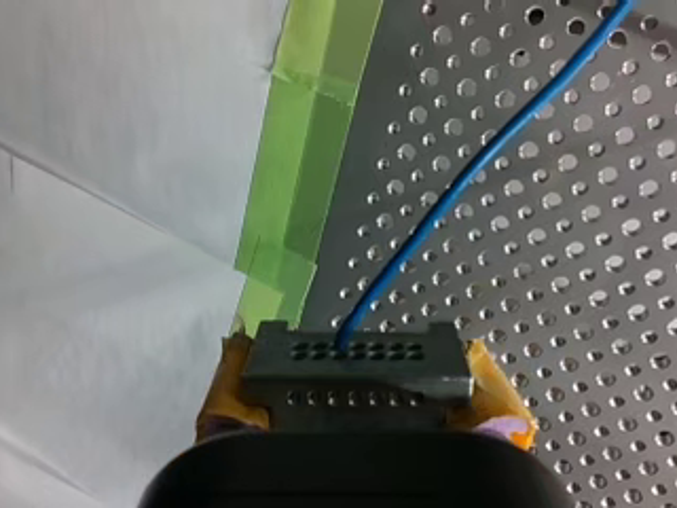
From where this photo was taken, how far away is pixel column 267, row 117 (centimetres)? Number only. 36.4
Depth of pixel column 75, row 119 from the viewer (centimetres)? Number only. 41.4
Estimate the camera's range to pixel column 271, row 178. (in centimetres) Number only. 37.3
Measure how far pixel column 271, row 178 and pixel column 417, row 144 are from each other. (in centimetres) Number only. 8.9
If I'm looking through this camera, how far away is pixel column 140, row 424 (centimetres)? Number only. 46.3
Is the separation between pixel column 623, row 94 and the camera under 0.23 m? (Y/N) N
